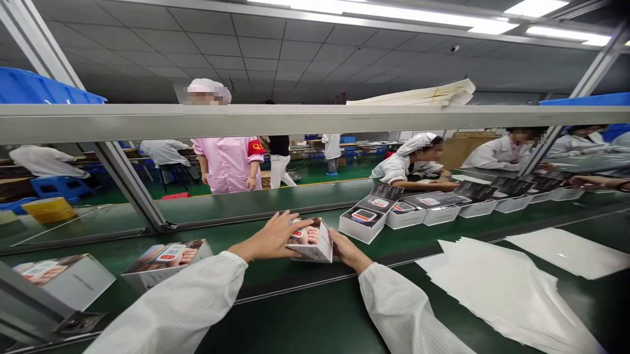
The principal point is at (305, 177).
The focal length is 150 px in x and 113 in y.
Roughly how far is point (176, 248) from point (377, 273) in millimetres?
465

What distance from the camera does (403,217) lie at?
1.889 ft

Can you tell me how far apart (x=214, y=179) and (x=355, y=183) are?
1.131m

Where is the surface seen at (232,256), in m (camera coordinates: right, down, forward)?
(-0.128, 0.185, 0.273)

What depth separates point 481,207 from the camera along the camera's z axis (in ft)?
2.126

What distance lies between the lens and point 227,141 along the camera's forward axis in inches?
41.89

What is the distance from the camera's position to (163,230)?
619 millimetres

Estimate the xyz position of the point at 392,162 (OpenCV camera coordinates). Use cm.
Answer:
(62.0, -14.9, 110.1)

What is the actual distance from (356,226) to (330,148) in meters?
2.860

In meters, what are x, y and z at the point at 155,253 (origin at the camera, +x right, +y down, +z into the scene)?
(-0.346, 0.234, 0.358)

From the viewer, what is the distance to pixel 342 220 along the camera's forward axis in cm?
54.2

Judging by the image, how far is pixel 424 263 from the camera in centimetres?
42.7

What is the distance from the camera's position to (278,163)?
2039 mm

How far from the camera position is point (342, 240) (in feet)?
1.301

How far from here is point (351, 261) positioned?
1.233 feet
